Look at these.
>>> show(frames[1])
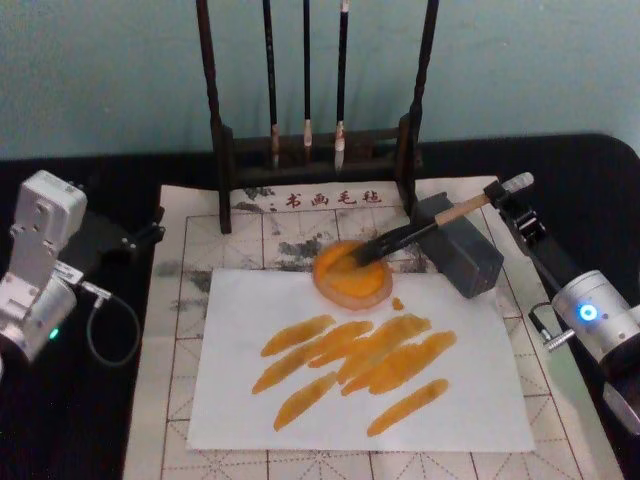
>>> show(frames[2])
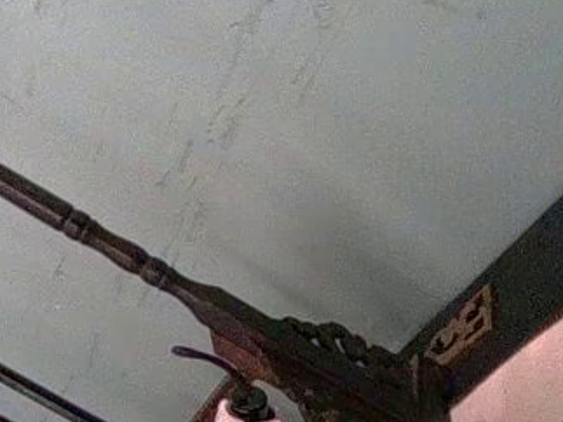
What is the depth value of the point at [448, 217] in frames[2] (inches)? 15.4
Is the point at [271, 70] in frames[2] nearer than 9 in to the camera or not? nope
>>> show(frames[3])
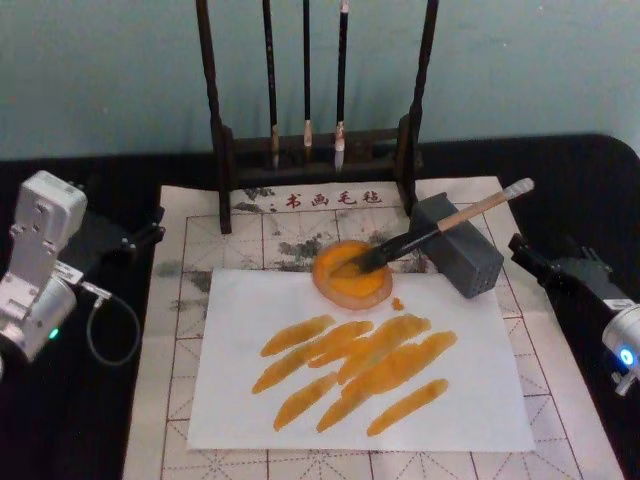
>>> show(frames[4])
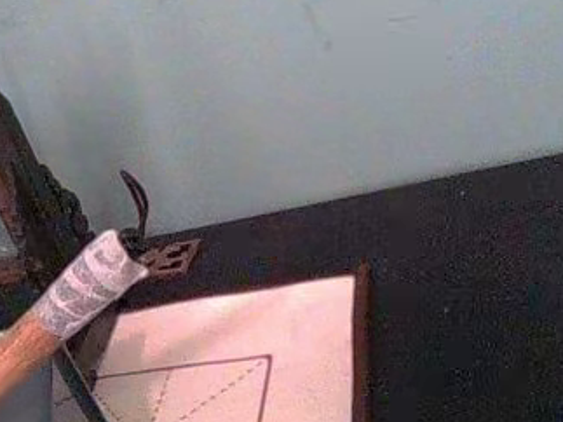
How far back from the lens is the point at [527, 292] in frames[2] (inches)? 13.4
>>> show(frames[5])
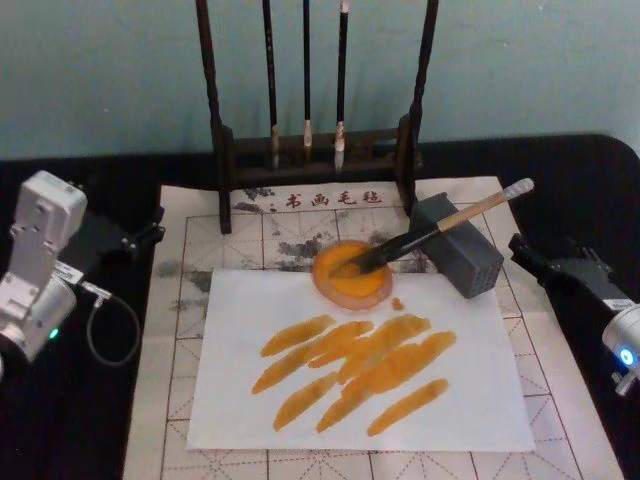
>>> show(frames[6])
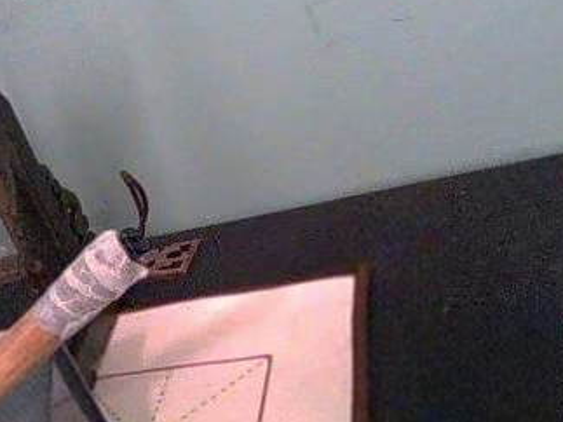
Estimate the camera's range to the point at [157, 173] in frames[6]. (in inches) 17.2
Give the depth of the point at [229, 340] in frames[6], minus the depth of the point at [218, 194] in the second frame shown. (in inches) -3.2
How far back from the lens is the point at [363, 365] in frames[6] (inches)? 11.3
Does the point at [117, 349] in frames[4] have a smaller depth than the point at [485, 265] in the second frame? yep
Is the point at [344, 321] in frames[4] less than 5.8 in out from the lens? nope
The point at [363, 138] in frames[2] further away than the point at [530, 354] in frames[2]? yep
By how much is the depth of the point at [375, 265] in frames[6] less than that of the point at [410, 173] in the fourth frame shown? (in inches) 2.7
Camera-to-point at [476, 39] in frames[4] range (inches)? 15.0
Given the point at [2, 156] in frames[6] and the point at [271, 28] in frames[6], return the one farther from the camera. point at [271, 28] in frames[6]
